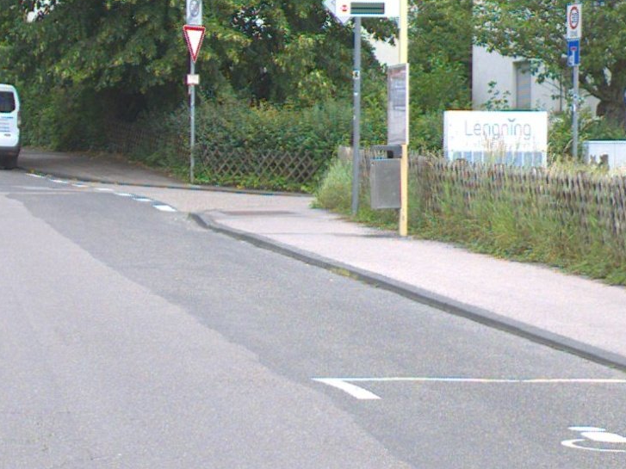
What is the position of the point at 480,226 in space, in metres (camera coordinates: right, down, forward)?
(1.80, -0.08, 31.90)

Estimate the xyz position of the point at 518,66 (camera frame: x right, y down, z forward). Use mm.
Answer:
(5151, -4172, 73545)

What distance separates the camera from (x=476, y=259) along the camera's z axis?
28896 mm

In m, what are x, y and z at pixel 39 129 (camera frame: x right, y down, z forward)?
(-5.72, -2.18, 61.63)

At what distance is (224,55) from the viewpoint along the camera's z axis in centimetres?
5936

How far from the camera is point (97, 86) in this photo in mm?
62897

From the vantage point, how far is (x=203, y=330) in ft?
66.5

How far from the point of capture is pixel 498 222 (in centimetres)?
3097

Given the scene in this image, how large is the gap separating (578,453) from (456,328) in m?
7.74

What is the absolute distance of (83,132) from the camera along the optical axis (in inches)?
2668

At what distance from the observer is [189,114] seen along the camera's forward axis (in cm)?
6230

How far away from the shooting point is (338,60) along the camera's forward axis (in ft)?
199

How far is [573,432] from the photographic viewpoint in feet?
46.9
